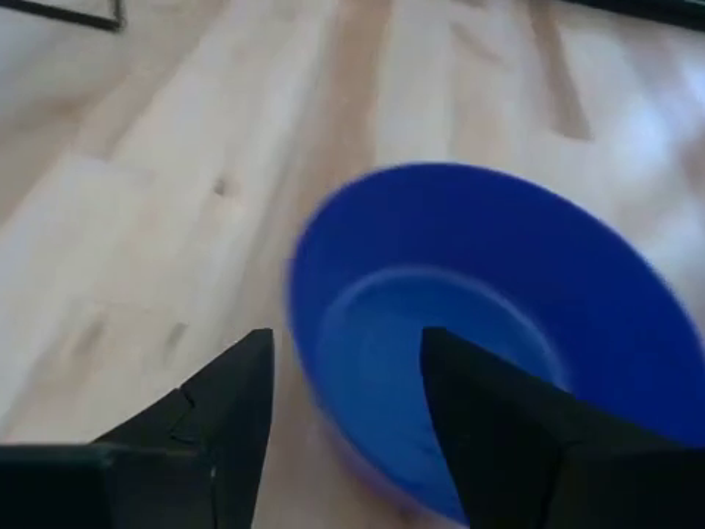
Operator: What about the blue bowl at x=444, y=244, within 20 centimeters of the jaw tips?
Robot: yep
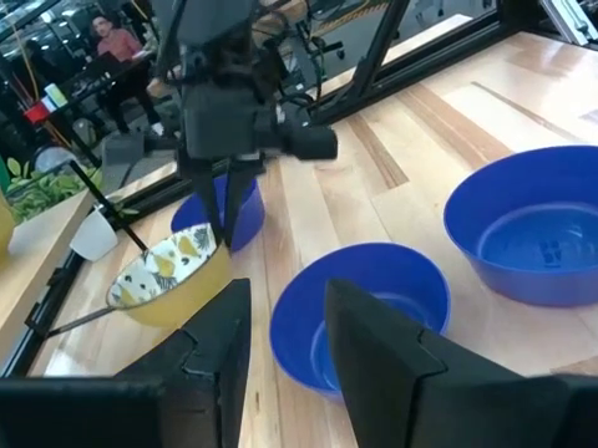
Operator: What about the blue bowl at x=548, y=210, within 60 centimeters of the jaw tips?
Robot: yep
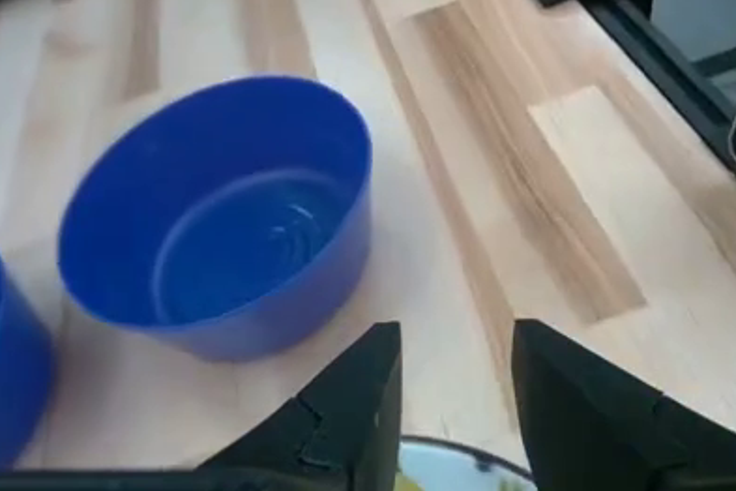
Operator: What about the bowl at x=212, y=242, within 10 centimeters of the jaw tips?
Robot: nope
